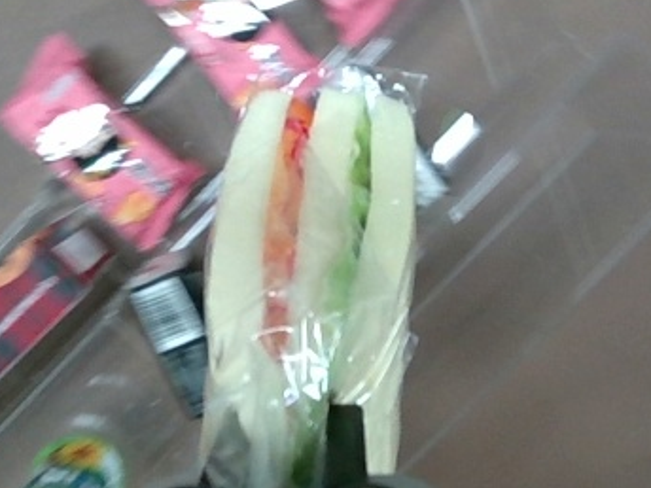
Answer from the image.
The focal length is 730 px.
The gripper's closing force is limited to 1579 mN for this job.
How far is it from the point near [309, 254] over to point [481, 347], in cm? Roughly is fine. Number only. 37
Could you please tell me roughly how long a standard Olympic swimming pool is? About 50 metres
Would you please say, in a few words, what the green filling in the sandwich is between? Two slices of white bread
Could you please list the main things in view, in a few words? Wrapped sandwich, pink packets, other packaged items
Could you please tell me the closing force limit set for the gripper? The gripper's closing force limit is 1579 mN.
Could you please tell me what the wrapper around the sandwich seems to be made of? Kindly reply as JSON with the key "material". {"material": "clear plastic"}
